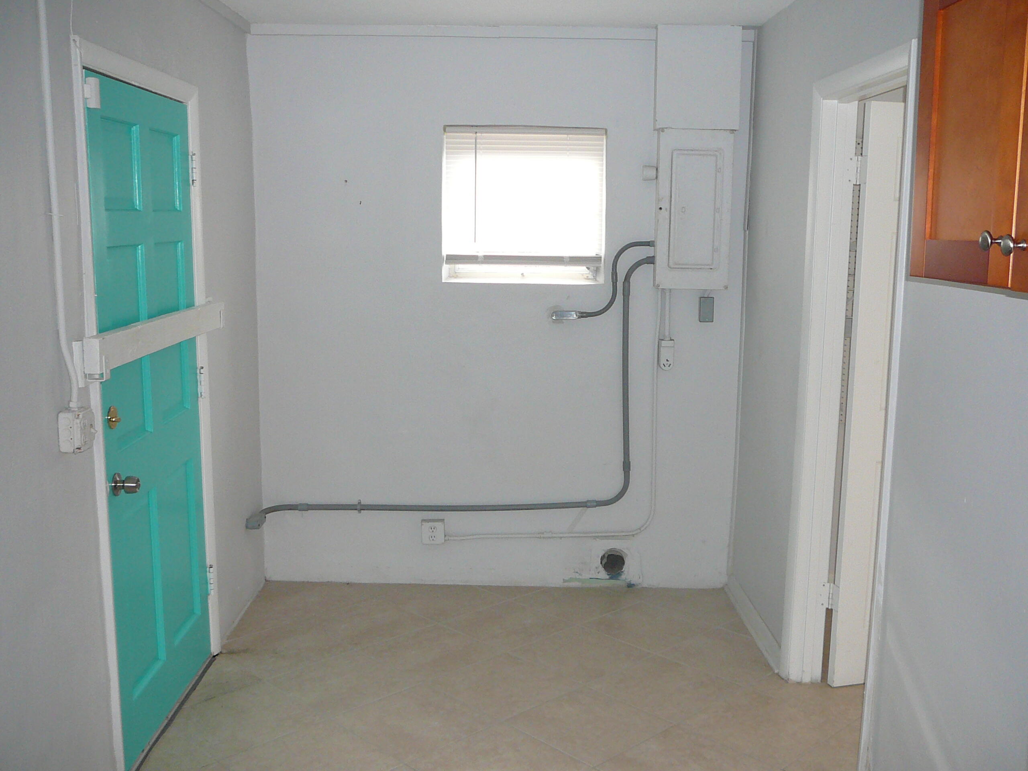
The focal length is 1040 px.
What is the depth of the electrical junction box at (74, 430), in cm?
264.8
